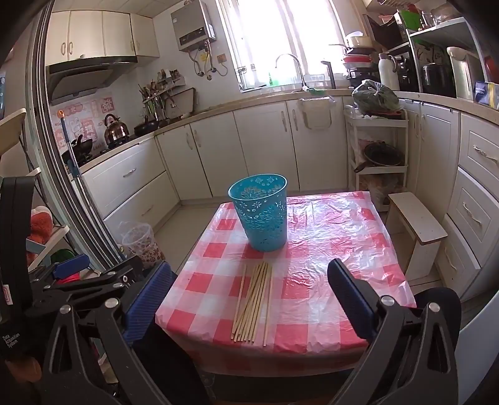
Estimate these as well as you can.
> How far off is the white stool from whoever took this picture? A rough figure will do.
61 centimetres.
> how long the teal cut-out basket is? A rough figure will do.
19 centimetres.
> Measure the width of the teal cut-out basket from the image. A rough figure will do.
11 centimetres.
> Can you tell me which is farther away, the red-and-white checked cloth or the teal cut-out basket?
The teal cut-out basket.
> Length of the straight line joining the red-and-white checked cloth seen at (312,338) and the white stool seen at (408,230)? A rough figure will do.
69 centimetres.
